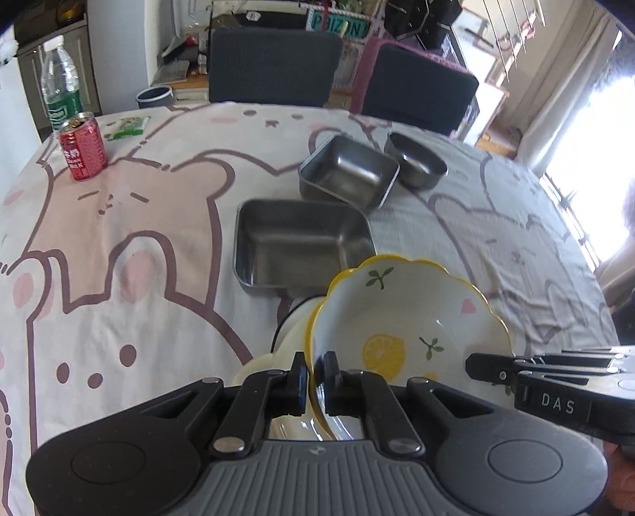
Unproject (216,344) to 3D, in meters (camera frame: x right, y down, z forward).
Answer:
(-0.090, 0.050, 0.255)

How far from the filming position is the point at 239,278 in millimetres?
248

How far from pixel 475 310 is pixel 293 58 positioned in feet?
2.818

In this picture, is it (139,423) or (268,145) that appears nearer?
(139,423)

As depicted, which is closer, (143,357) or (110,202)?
(143,357)

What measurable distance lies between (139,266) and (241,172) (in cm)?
18.9

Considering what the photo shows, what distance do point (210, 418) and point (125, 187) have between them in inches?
15.05

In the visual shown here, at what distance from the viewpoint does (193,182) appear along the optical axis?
0.350m

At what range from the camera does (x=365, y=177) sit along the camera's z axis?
1.347ft

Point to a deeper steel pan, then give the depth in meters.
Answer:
(347, 171), 0.412 meters

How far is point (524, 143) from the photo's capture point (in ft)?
6.599

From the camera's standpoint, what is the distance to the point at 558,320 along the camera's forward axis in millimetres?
359

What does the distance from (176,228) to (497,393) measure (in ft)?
1.134

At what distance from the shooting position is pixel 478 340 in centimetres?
18.4

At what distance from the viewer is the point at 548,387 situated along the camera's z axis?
0.107m

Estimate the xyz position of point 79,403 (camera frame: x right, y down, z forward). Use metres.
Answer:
(-0.219, 0.105, 0.194)

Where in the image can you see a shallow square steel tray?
[301, 241]

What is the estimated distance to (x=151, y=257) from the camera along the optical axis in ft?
0.932

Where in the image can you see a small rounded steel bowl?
[415, 160]

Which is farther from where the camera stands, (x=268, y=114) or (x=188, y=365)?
(x=268, y=114)
